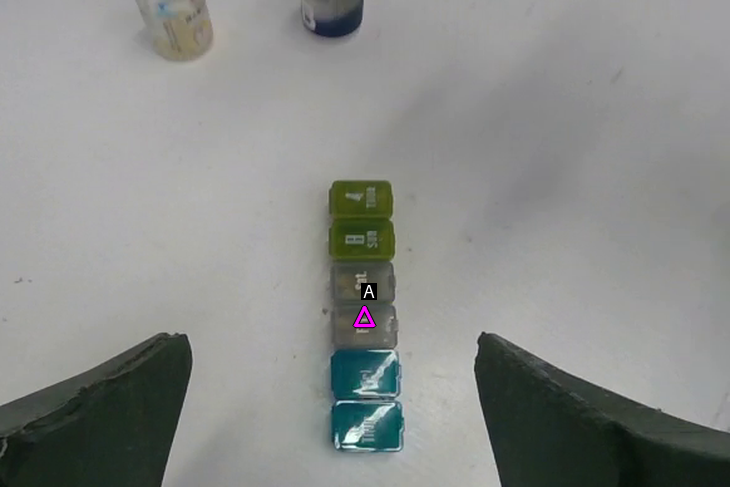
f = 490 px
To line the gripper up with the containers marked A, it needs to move 0.020 m to the right.
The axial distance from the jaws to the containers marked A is 0.094 m.
